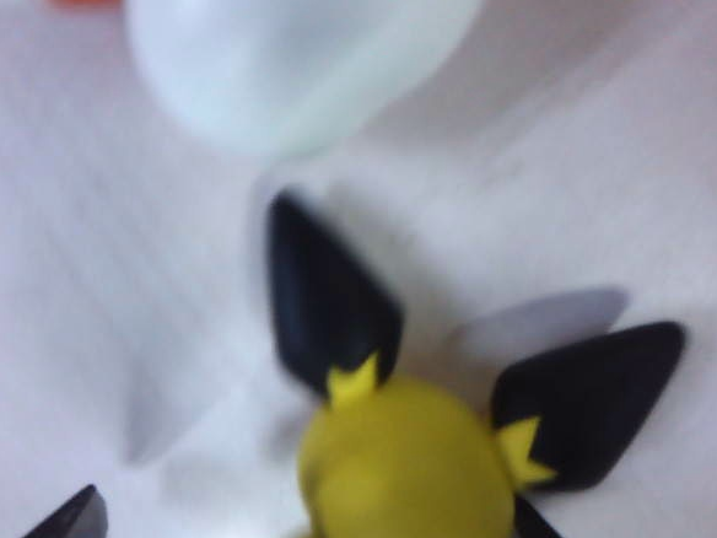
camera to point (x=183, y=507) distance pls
Approximately 112 mm.
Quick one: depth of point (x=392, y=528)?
Approximately 77 mm.
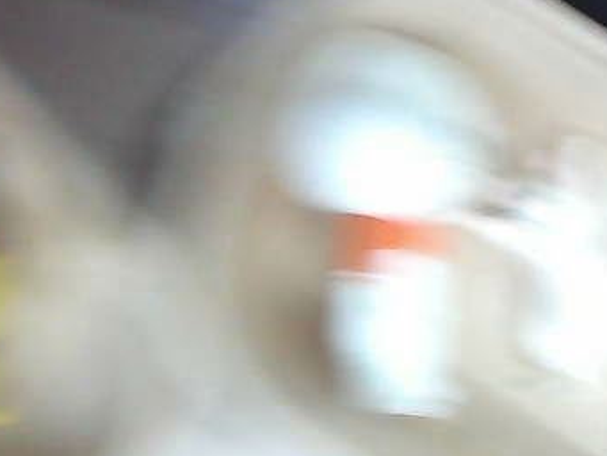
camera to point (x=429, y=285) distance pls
Approximately 194 mm.
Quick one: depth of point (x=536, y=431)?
Approximately 219 mm.
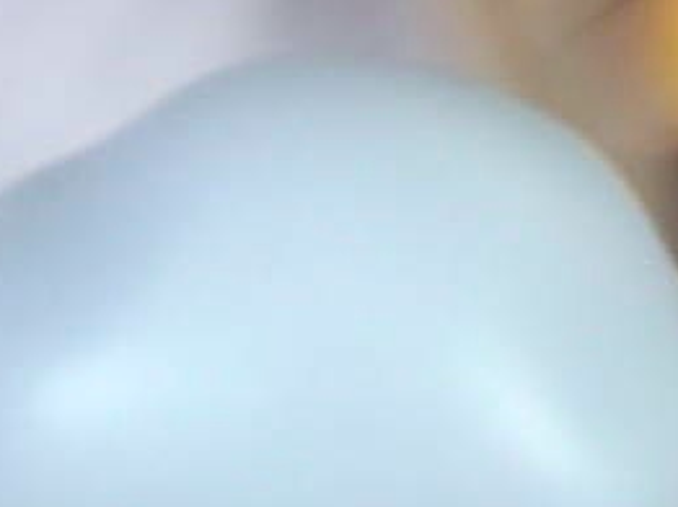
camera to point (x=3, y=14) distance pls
Approximately 238 mm.
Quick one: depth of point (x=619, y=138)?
Approximately 227 mm.
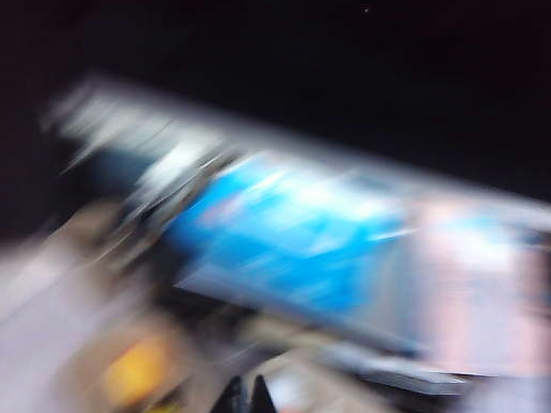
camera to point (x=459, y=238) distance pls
Approximately 464 mm.
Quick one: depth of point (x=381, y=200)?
Approximately 540 mm.
